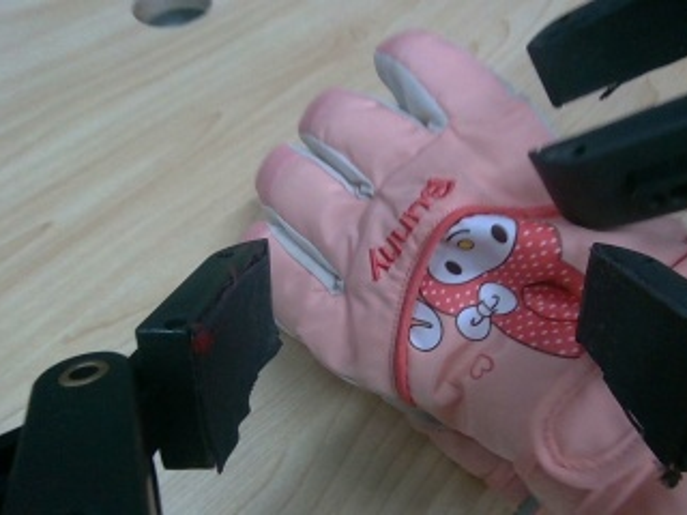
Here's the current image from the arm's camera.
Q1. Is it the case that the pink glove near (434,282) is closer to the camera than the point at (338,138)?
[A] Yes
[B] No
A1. [A]

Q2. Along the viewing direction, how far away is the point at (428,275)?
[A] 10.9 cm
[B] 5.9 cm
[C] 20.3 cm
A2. [A]

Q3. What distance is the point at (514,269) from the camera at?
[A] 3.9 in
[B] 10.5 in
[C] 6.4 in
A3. [A]

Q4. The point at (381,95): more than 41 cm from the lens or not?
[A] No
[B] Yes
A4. [A]

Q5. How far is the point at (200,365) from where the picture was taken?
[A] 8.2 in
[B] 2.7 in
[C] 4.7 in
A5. [B]

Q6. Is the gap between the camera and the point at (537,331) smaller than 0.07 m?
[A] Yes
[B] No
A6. [B]

